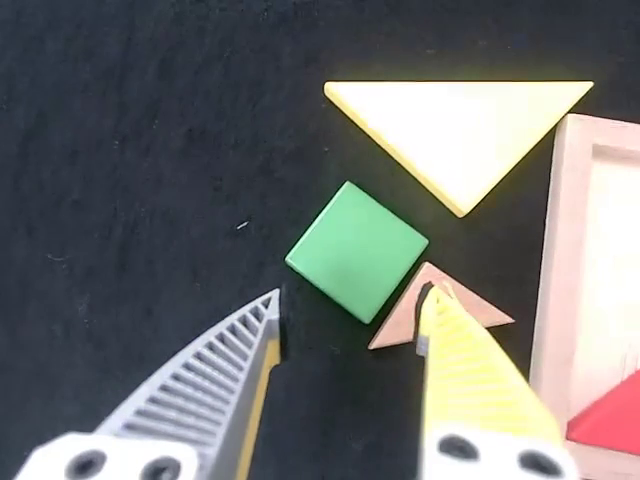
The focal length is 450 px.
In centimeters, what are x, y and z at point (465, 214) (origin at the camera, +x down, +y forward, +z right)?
(-0.7, 16.1, 5.5)

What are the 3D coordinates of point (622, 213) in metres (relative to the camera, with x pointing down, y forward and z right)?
(-0.007, 0.160, 0.110)

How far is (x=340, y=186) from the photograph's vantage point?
16.3 centimetres

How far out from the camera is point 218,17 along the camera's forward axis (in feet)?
0.571

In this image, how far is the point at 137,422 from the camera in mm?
81

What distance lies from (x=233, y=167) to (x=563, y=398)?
0.136m

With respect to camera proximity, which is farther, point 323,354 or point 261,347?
point 323,354

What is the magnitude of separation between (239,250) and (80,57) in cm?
9.6

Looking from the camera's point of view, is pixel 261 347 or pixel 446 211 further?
pixel 446 211

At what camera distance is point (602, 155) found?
0.536 feet

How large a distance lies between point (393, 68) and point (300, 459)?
14.1cm

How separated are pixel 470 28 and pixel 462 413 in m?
0.144

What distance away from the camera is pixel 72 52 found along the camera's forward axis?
172mm

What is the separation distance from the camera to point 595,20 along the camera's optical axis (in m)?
0.172

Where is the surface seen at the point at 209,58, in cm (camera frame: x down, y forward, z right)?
(-6.6, 17.1, -3.7)

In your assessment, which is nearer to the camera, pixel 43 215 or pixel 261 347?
pixel 261 347

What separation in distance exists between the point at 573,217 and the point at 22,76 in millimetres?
206

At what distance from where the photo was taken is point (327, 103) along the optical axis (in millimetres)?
168

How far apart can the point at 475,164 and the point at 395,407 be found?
86mm

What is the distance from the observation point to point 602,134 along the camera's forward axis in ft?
0.532

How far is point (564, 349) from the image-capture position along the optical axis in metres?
0.151
